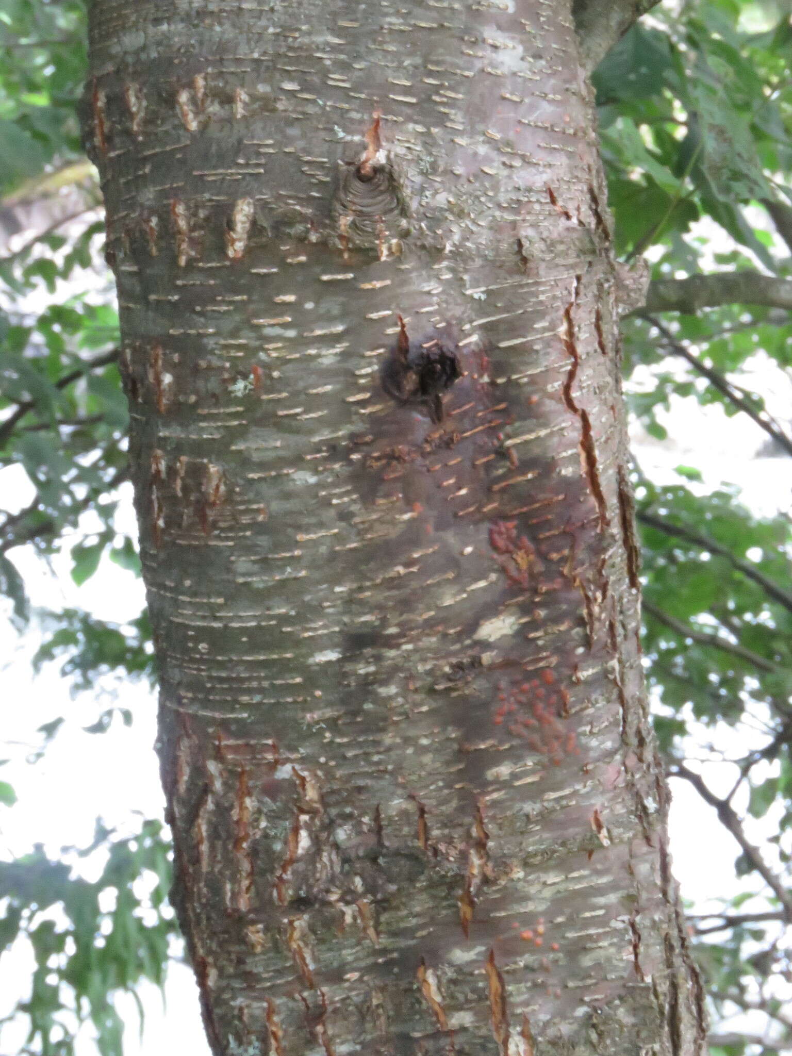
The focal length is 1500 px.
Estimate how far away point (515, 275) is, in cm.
71.6
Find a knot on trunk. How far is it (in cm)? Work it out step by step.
Position in the image: (421, 372)
Edge pixels: (400, 316), (431, 421)
Size in the image = √((431 - 400)² + (421 - 316)²) = 109 px
Actual size ≈ 5.1 cm
Depth = focal length × actual size / size in the image = 1500 × 5.1 / 109 = 70.2 cm
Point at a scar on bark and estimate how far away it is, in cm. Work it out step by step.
Position in the image: (582, 415)
Edge pixels: (576, 278), (601, 527)
Size in the image = √((601 - 576)² + (527 - 278)²) = 250 px
Actual size ≈ 12.3 cm
Depth = focal length × actual size / size in the image = 1500 × 12.3 / 250 = 73.8 cm
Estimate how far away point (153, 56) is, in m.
0.704
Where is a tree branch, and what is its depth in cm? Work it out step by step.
Position in the image: (710, 639)
Edge pixels: (643, 607), (777, 670)
Size in the image = √((777 - 643)² + (670 - 607)²) = 148 px
Actual size ≈ 13.7 cm
Depth = focal length × actual size / size in the image = 1500 × 13.7 / 148 = 138.9 cm
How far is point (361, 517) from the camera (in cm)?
70.2
